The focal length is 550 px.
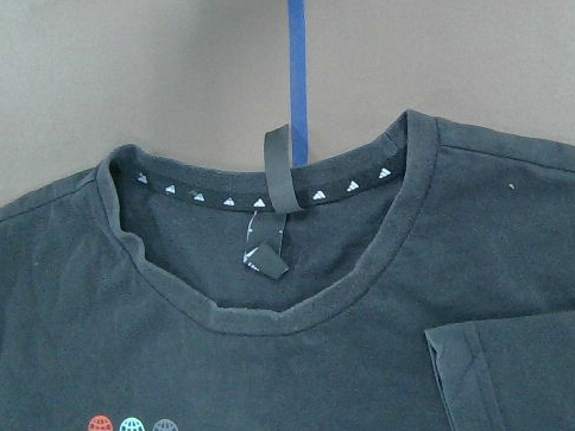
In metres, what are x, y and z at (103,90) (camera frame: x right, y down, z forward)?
(-0.121, -0.082, 0.367)

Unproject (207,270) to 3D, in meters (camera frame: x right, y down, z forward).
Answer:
(-0.048, 0.033, 0.329)

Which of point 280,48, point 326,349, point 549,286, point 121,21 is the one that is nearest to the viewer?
point 549,286

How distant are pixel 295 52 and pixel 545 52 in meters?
0.138

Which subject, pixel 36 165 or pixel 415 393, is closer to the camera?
pixel 415 393

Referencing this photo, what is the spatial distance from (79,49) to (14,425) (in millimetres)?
252

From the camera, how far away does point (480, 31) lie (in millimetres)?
292

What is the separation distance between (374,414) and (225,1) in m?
0.259

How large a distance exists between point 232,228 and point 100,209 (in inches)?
3.42

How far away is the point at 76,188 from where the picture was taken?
357mm

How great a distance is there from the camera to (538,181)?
27.2 cm

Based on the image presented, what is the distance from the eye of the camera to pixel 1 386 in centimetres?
37.0

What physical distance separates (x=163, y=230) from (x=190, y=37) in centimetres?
12.3

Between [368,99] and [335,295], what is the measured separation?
0.112 m

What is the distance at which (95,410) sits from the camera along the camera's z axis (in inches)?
13.72

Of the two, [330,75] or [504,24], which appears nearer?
[504,24]

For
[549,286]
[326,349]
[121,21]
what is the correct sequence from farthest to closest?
1. [121,21]
2. [326,349]
3. [549,286]

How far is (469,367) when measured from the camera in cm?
27.7

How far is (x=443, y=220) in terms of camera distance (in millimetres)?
287

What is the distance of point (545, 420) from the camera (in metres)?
0.263

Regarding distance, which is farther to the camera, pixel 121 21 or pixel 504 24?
pixel 121 21

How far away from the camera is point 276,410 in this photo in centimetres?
31.0

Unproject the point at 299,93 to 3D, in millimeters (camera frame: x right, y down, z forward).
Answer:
(7, -72, 323)
